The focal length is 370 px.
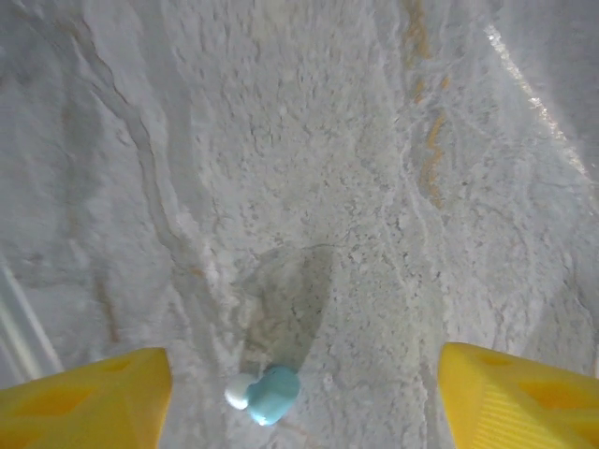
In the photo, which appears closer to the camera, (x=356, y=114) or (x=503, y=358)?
(x=503, y=358)

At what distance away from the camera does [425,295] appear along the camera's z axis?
0.135 metres

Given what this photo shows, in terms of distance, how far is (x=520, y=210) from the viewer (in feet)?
0.427

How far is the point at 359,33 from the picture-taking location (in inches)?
5.33

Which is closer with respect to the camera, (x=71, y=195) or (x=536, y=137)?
(x=536, y=137)

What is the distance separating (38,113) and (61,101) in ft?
0.037

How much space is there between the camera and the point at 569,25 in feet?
0.416

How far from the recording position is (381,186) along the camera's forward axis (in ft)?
0.445

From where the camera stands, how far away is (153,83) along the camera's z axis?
14.5cm

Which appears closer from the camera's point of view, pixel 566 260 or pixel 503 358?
pixel 503 358

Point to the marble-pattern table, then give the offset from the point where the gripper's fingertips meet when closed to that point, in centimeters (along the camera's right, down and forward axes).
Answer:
(374, 139), offset (2.6, -6.7, 4.2)

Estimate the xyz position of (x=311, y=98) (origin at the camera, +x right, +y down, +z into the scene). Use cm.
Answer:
(0.4, -4.8, 13.8)

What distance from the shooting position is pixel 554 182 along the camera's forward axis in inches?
5.06

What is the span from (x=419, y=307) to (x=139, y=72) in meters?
0.143

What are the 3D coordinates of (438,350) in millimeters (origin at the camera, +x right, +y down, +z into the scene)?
(51, 46, 134)

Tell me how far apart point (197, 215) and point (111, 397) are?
0.085 m

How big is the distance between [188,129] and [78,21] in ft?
0.216

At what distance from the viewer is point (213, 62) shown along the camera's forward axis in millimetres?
142
